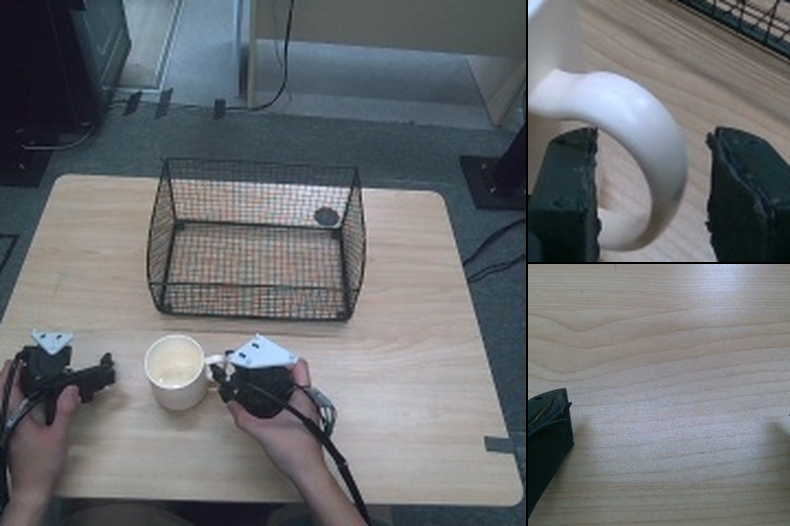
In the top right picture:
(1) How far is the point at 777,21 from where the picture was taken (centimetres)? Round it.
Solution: approx. 22 centimetres
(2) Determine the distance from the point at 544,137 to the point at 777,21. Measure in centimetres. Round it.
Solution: approx. 15 centimetres
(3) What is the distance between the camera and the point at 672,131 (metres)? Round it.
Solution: approx. 0.09 metres
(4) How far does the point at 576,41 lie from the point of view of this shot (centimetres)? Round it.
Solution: approx. 11 centimetres
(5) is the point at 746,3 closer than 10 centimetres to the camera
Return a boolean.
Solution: false
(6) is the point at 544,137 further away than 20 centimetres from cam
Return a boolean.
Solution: false
